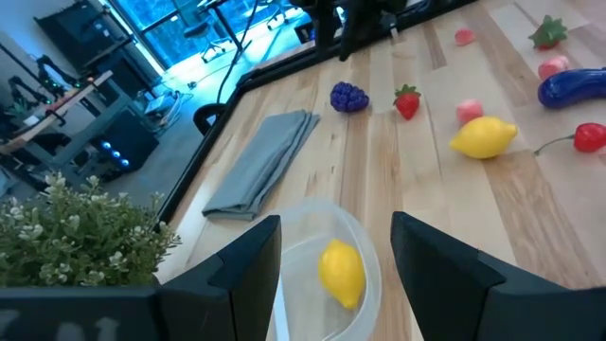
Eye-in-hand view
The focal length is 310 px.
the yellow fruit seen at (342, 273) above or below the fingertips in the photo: below
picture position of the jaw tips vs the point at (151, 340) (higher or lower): higher
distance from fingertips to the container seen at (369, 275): 16.2 cm
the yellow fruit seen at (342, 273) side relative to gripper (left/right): right
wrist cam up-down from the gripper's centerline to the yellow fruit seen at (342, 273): 11.6 cm down
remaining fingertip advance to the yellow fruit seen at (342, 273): 12.3 cm
